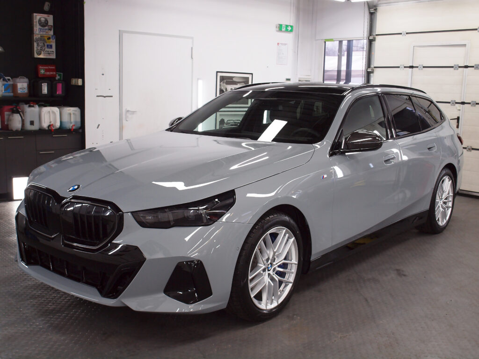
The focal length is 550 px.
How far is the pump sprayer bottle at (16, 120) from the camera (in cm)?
675.8
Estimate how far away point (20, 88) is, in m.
6.739
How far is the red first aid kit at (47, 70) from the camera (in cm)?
709.8
